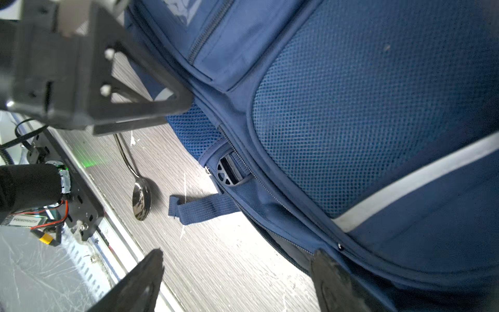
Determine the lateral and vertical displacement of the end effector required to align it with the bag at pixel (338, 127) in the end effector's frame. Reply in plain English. 64 mm to the right and 54 mm up, then it's aligned.
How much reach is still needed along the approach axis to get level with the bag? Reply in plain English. Around 44 mm to go.
